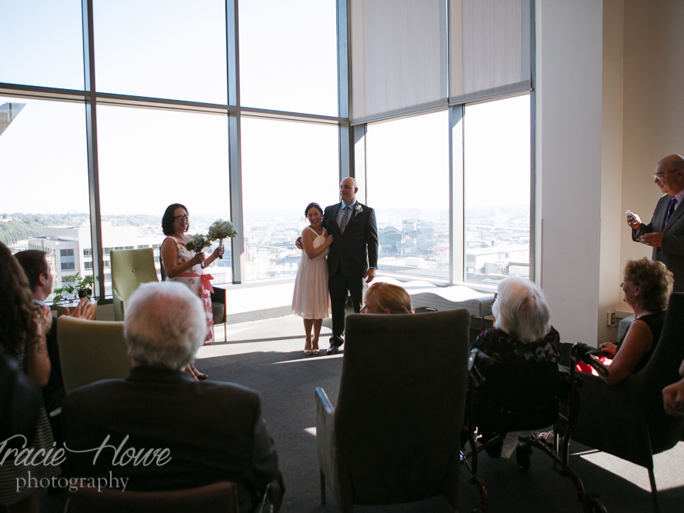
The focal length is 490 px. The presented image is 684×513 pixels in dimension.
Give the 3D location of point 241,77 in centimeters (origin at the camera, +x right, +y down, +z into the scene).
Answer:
(-134, -239, 653)

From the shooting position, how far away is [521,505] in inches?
92.2

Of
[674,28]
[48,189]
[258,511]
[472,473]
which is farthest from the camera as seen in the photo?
[48,189]

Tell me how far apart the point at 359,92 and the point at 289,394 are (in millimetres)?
4808

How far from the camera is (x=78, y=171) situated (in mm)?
5513

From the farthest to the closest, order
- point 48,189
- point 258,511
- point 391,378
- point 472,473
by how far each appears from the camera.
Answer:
1. point 48,189
2. point 472,473
3. point 391,378
4. point 258,511

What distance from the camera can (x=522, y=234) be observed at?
547 cm

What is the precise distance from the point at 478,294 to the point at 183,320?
14.7ft

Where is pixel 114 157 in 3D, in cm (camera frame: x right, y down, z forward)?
(-268, -117, 572)

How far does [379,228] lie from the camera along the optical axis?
7246 millimetres

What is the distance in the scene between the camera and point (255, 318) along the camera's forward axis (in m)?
6.62

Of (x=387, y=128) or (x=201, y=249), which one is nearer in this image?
(x=201, y=249)

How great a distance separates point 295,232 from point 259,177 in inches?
38.1

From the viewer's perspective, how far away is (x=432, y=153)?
6.36 metres

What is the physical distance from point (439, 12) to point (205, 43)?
296cm

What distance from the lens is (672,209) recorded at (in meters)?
3.68

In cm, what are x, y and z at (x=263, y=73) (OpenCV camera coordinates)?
(-107, -250, 669)

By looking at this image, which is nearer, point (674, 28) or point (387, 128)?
point (674, 28)

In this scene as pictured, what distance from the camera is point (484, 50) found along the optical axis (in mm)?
5553

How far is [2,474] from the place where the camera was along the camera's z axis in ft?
5.36

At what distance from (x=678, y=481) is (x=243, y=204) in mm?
5449

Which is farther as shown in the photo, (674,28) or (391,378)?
(674,28)

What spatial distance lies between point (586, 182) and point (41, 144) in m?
5.60
